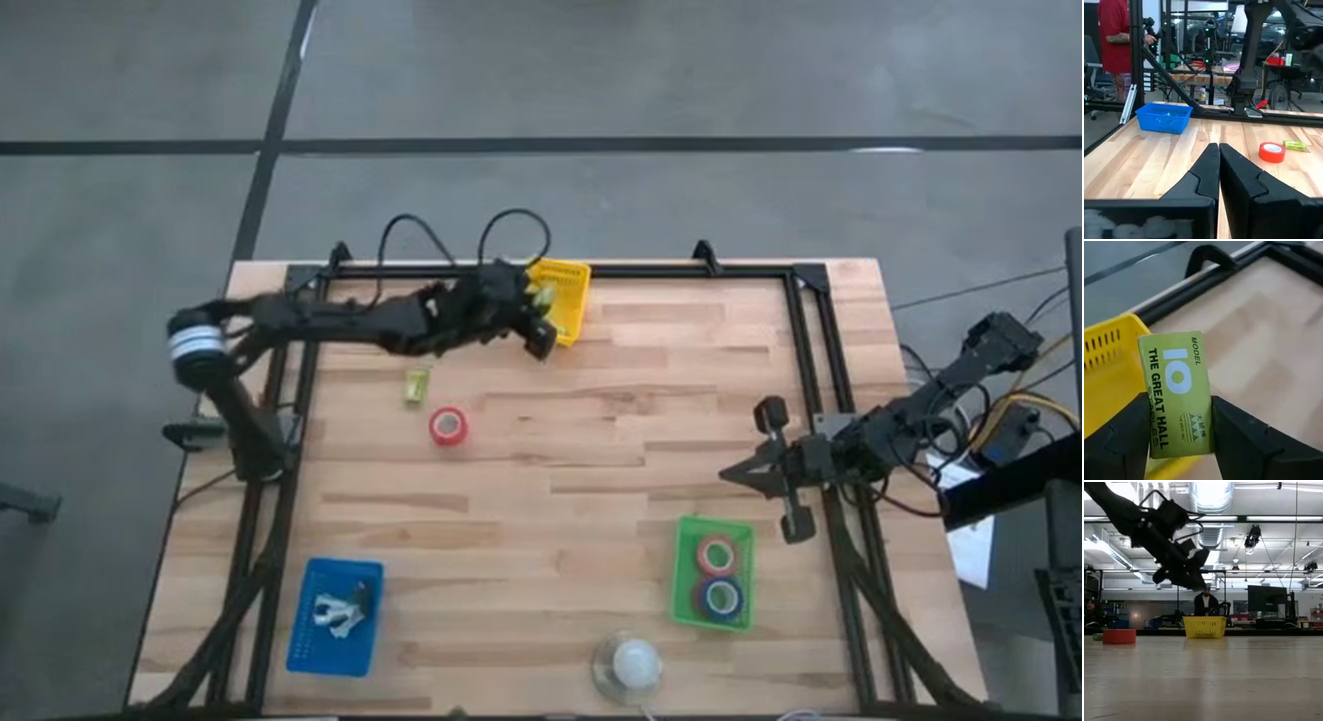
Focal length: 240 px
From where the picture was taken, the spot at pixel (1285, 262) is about 58.1 centimeters away.
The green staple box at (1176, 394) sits 9.8 centimeters from the camera.
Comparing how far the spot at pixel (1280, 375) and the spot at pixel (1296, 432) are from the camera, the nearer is the spot at pixel (1296, 432).
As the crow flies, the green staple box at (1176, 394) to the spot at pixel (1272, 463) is 4.8 centimeters.
